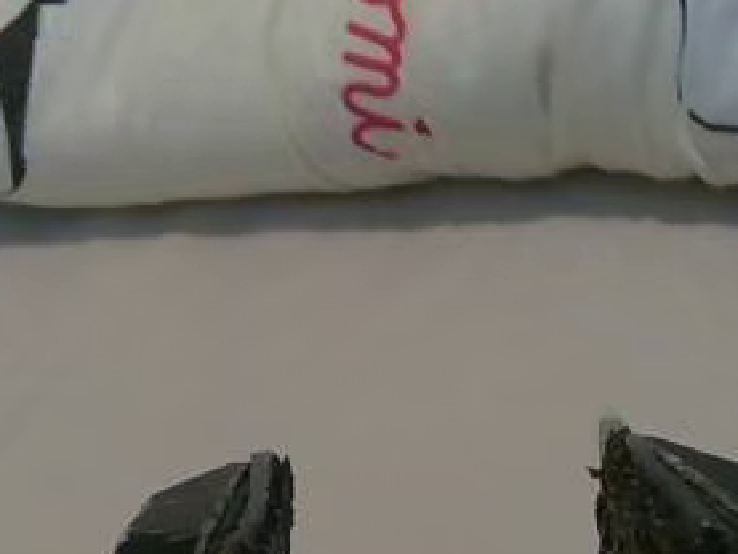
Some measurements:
**Question:** How far off is the surface at (91, 347) from whoever took this picture, in centimetres? A rough figure will do.
**Answer:** 40 cm

**Question:** 54 cm — is the surface at (720, 368) closer than that to the camera? Answer yes or no.
**Answer:** Yes

**Question:** What's the distance between the surface at (512, 259) and the surface at (347, 376), in centimetres? A rough figure will do.
**Answer:** 7 cm

**Question:** Measure how far the surface at (91, 347) and the surface at (454, 451) are from each other. (in centimetres) A rough figure will do.
**Answer:** 16 cm

**Question:** Check if the surface at (454, 451) is closer to camera than the surface at (619, 488). Answer yes or no.
**Answer:** No

**Question:** What's the distance between the surface at (571, 179) and the surface at (619, 488), in centimetres? A rough figure will do.
**Answer:** 28 cm

**Question:** Depth reading at the surface at (347, 376), in centimetres? A rough figure will do.
**Answer:** 34 cm

